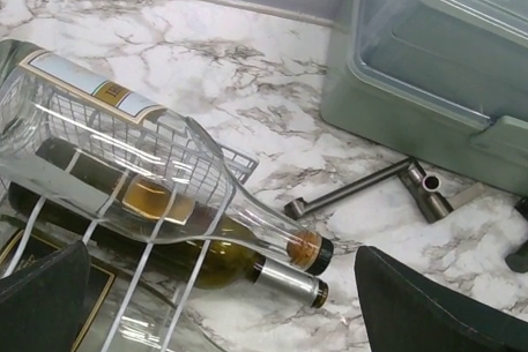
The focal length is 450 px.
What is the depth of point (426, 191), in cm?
53.2
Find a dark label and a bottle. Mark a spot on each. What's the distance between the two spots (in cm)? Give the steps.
Dark label: at (38, 246), depth ≈ 32.5 cm
Bottle: at (23, 96), depth ≈ 27.1 cm
Gap in the image plane ≈ 9.7 cm
Depth gap = 32.5 − 27.1 = 5.4 cm
Total distance = √(gap in the image plane² + depth gap²) = √(9.7² + 5.4²) = 11.1 cm
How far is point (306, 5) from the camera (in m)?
0.63
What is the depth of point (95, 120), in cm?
27.6
